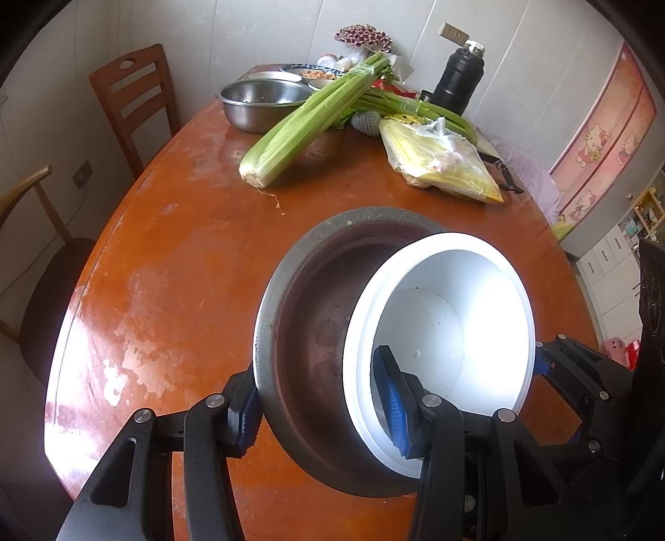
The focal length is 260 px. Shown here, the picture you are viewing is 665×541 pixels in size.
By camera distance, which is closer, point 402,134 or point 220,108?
point 402,134

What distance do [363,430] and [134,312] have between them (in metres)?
0.21

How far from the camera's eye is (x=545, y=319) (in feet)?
0.93

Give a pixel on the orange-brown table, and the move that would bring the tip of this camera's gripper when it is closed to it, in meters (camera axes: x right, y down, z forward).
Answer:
(187,258), offset (-0.134, -0.060, 0.088)

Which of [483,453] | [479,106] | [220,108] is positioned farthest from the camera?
[479,106]

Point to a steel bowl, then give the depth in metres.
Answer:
(258, 104), 0.287 metres

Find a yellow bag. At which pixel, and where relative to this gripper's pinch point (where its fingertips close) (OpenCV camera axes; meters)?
[441,158], offset (0.159, -0.211, 0.173)

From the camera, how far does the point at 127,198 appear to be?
0.24 m

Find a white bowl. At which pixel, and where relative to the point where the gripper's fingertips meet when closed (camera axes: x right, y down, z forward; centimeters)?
(449, 316), offset (7.5, -1.5, 1.3)

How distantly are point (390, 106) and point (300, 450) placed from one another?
0.52m

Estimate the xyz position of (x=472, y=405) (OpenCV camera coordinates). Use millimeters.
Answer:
(83, 69, 118)

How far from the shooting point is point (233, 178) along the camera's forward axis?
0.940 feet

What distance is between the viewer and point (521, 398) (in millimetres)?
96

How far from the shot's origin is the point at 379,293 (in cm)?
9.1

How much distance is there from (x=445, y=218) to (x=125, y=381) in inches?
16.50

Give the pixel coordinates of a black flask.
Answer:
(457, 79)

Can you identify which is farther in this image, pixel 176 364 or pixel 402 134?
pixel 402 134

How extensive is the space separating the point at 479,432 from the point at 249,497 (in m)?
0.16

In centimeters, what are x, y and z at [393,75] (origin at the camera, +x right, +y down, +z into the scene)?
(13.3, -42.2, 37.8)

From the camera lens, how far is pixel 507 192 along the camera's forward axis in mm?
468

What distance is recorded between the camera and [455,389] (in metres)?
0.13

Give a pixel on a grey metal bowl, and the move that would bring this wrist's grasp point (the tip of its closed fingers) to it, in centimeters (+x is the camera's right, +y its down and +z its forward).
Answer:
(308, 333), offset (-0.9, -1.2, -1.0)

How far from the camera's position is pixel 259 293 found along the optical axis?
0.22 meters
